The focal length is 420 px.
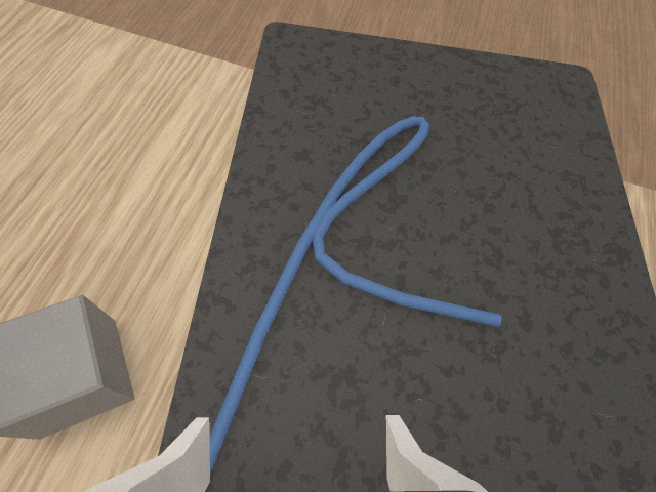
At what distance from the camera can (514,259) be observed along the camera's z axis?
9.35 inches

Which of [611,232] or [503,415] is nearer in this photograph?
[503,415]

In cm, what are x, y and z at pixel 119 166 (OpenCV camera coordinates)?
(-12.2, -4.6, 24.5)

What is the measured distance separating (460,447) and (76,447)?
169mm

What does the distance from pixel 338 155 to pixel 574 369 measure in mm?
174

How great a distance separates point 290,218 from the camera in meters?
0.236

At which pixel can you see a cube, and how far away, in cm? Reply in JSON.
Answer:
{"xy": [59, 369], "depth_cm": 15.6}

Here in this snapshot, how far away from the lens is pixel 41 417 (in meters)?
0.155

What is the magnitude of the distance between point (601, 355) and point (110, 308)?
251 millimetres

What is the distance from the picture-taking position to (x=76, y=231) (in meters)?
0.224

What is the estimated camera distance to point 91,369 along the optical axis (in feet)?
0.515

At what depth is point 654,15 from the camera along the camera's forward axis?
1410 millimetres

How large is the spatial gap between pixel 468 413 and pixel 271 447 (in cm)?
9.3

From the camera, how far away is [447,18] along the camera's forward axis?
4.265 feet

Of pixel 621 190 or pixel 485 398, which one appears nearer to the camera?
pixel 485 398

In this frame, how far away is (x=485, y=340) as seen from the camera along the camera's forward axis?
0.214 metres

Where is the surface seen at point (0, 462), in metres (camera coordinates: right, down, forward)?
(-0.136, 0.090, 0.174)

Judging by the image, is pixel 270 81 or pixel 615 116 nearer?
pixel 270 81
